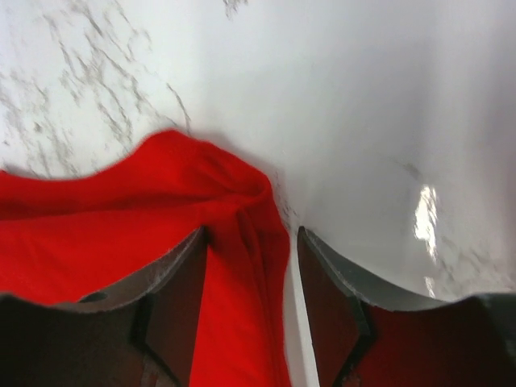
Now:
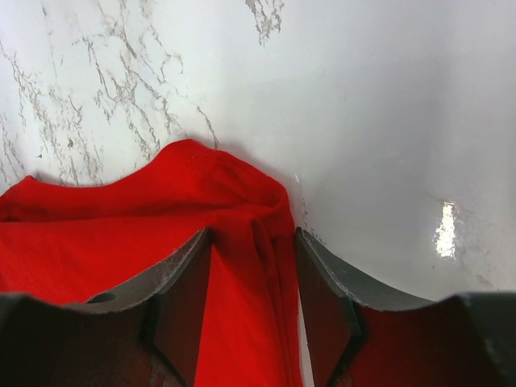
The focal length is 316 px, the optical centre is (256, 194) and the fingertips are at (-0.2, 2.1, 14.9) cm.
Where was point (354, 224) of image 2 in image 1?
[338, 211]
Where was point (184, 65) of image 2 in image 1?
[151, 41]
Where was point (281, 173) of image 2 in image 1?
[264, 162]
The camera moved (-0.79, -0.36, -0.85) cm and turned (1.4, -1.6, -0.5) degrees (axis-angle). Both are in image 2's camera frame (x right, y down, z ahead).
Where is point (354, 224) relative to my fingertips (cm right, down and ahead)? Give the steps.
In image 1: (338, 211)
Lens distortion: small
Without the rotation = (338, 211) rotated by (-1.4, 1.6, 0.5) degrees = (347, 220)
Parallax in x = 347 - 354 = -7 px, too small to triangulate
Depth ≈ 14.1 cm
Right of the camera = (x - centre x) * depth / focal length = (354 - 256) * 14.1 / 316 = 4.4 cm
Down from the camera = (y - centre y) * depth / focal length = (224 - 194) * 14.1 / 316 = 1.3 cm
From the fingertips = (right, down, depth) - fingertips = (4.4, 1.3, 14.1) - (-0.2, 2.1, 14.9) = (4.6, -0.8, -0.8) cm
Is that point where the fingertips would close? maybe
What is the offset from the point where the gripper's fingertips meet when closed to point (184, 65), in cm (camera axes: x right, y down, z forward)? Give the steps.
In image 1: (151, 41)
Lens distortion: small
Without the rotation = (151, 41) rotated by (-1.4, 1.6, 0.5) degrees = (163, 51)
Parallax in x = 163 - 184 = -21 px
Pixels from centre = 163 - 256 = -93 px
Depth = (focal length * move right - pixels from centre * move ahead) / parallax = (316 * (-0.79) - (-93) * (-0.85)) / (-21) = (-249.64 - 79.05) / (-21) = -328.69 / (-21) = 15.7 cm
Right of the camera = (x - centre x) * depth / focal length = (184 - 256) * 15.7 / 316 = -3.6 cm
Down from the camera = (y - centre y) * depth / focal length = (65 - 194) * 15.7 / 316 = -6.4 cm
From the fingertips = (right, down, depth) - fingertips = (-3.6, -6.4, 15.7) - (-0.2, 2.1, 14.9) = (-3.4, -8.5, 0.8) cm
Is that point where the fingertips would close? no
